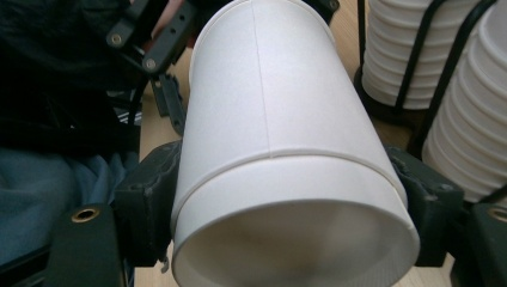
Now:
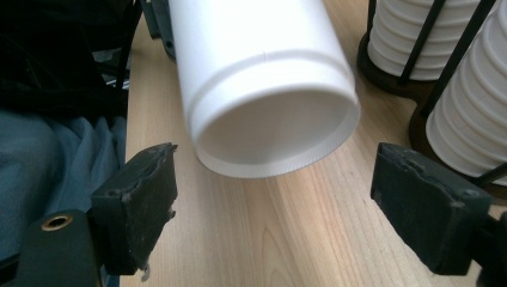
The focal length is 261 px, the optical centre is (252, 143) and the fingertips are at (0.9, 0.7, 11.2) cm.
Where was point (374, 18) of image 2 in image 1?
[365, 55]
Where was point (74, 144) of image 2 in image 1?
[91, 181]
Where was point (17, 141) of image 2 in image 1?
[40, 182]
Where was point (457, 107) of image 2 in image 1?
[445, 136]
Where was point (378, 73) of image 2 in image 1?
[374, 104]
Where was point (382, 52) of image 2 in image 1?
[374, 84]
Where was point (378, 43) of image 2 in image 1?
[370, 77]
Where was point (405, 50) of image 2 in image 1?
[395, 83]
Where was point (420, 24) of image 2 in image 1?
[405, 61]
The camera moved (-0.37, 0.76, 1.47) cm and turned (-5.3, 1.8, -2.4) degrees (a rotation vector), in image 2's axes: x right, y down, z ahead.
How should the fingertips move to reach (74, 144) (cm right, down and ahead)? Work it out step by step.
Match in image 1: (91, 181)
Lens distortion: small
With the camera's turn undone = (91, 181) rotated by (5.3, -1.8, 2.4) degrees = (80, 150)
Shift in x = 80 - 74 = 6 px, too small to triangulate
Estimated depth: about 27.7 cm
Right of the camera: about -19.1 cm
Down from the camera: about 0.1 cm
Offset = (right, down, depth) - fingertips = (-19.1, 0.1, 27.7) - (0.9, 0.7, 11.2) = (-20.0, -0.6, 16.5) cm
Between the fingers? no
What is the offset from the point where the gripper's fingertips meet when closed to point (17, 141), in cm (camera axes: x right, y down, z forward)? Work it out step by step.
Match in image 1: (40, 182)
Lens distortion: small
With the camera's turn undone = (40, 182) rotated by (5.3, -1.8, 2.4) degrees = (27, 149)
Shift in x = 27 - 17 = 10 px
Pixels from centre = 27 - 252 = -225 px
Depth = (focal length * move right - pixels from centre * move ahead) / shift = (261 * (-0.37) - (-225) * 1.47) / 10 = (-96.57 - (-330.75)) / 10 = 234.18 / 10 = 23.4 cm
Right of the camera: about -21.4 cm
Down from the camera: about -0.1 cm
Offset = (right, down, depth) - fingertips = (-21.4, -0.1, 23.4) - (0.9, 0.7, 11.2) = (-22.3, -0.8, 12.2) cm
Between the fingers? no
